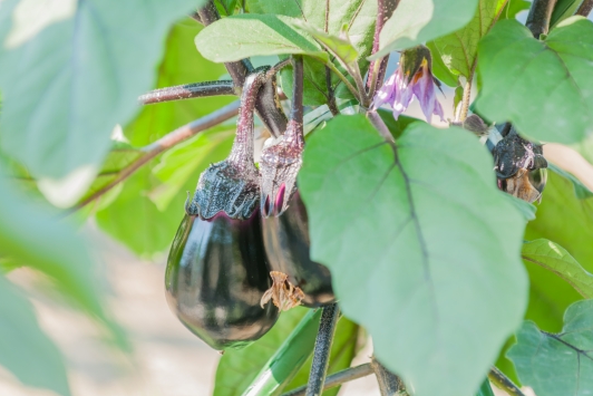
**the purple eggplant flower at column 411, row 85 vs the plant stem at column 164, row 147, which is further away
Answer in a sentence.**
Of the pair the purple eggplant flower at column 411, row 85 and the plant stem at column 164, row 147, the one farther out is the plant stem.

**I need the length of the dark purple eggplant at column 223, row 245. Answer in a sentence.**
Along its longest axis, the dark purple eggplant at column 223, row 245 measures 14.3 centimeters.

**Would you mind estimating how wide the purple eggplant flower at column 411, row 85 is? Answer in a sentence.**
The physical width of the purple eggplant flower at column 411, row 85 comes out to 3.8 centimeters.

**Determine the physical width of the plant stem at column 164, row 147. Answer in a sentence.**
The estimated width of the plant stem at column 164, row 147 is 0.8 centimeters.

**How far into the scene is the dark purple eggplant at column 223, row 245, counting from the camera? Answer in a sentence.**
Measured from the camera, the dark purple eggplant at column 223, row 245 is 53.8 centimeters away.

